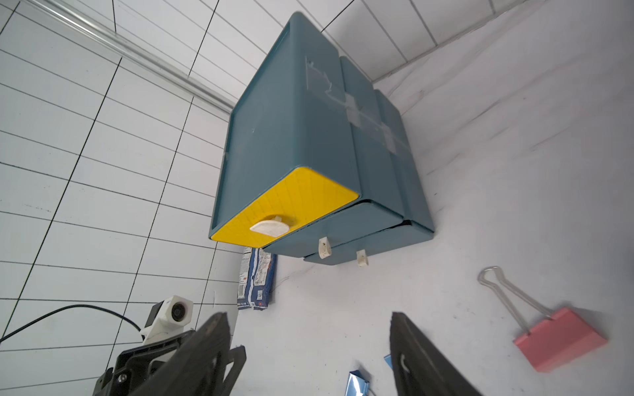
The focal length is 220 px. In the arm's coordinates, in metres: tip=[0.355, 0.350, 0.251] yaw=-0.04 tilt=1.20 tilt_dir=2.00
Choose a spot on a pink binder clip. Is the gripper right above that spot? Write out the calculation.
Pink binder clip: pixel (562, 339)
Spot straight below the gripper: (483, 332)
Offset right in the image ~ 0.055 m
Offset up in the image ~ -0.005 m
Image right, in the arm's axes = (cos(yaw), sin(yaw)) = (cos(-0.04), sin(-0.04)) = (0.999, -0.040)
Image up, in the arm's axes = (-sin(yaw), cos(yaw)) = (0.040, 0.999)
Move = offset right * image right + offset up * image up = 0.055 * (0.999, -0.040) + (-0.005) * (0.040, 0.999) = (0.055, -0.007) m
Target = tip + move = (0.355, 0.350) + (0.055, -0.007) = (0.410, 0.343) m
Length of the move = sqrt(0.055**2 + (-0.007)**2) = 0.055 m
Lined up (within 0.02 m)? 0.055 >= 0.02, so no
